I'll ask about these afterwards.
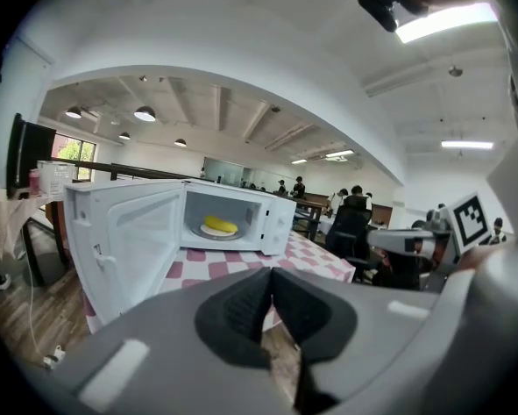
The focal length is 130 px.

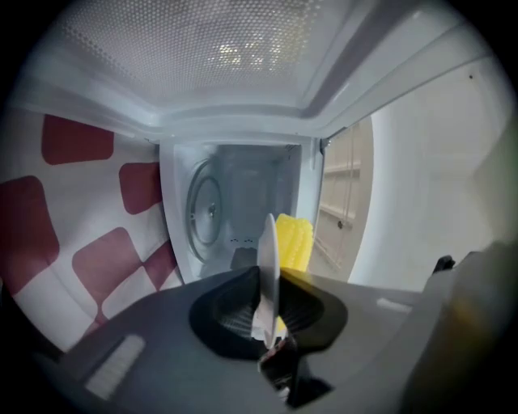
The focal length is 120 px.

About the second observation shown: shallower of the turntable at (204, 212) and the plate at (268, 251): The plate.
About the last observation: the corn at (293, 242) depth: 0.12m.
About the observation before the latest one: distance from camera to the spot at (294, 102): 1.32m.
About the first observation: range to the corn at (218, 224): 0.57m.
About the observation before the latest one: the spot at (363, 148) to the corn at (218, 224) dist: 2.69m.
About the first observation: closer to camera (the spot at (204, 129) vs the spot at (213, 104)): The spot at (213, 104).
